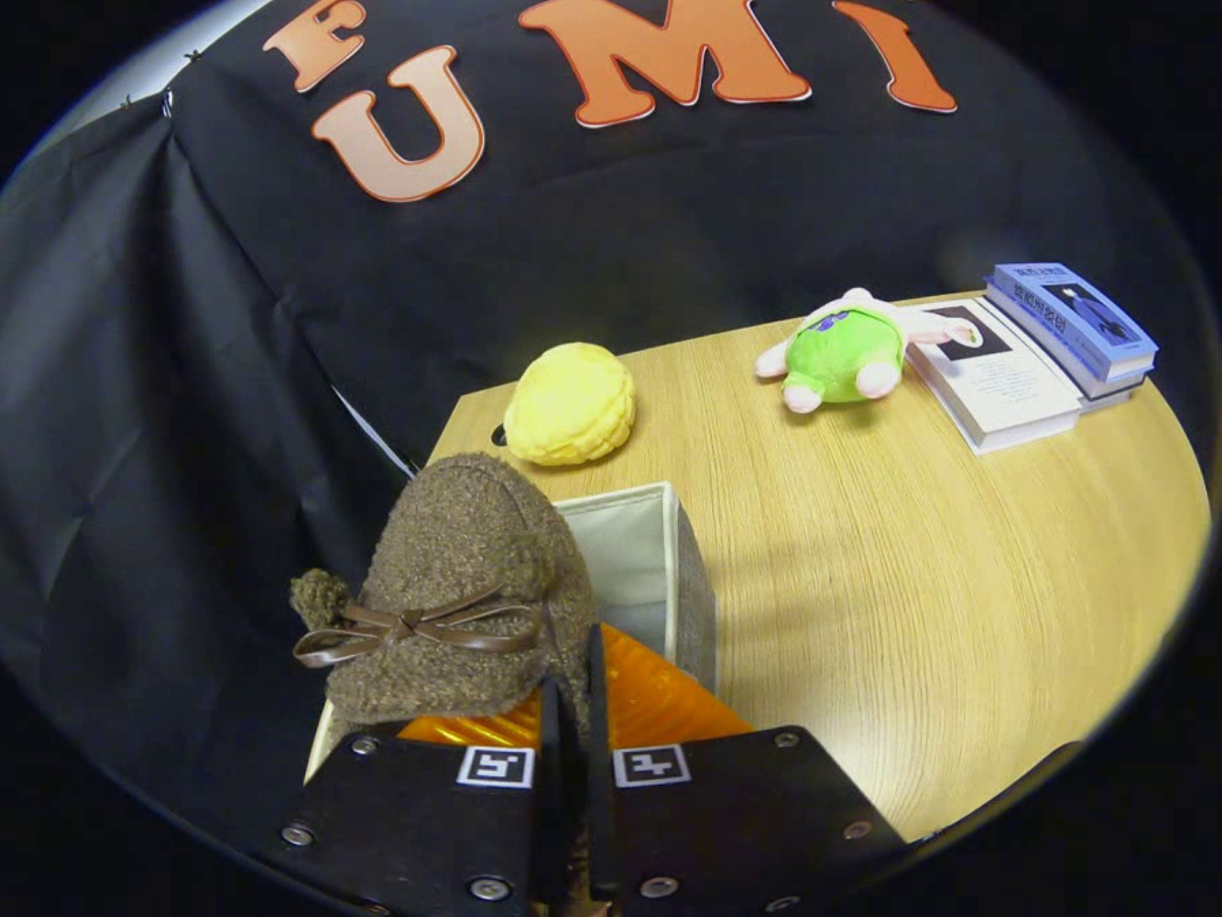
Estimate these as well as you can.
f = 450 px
the yellow round plush at (x=572, y=407)_width = 14 cm
the brown ribbon bow at (x=433, y=621) depth estimate = 12 cm
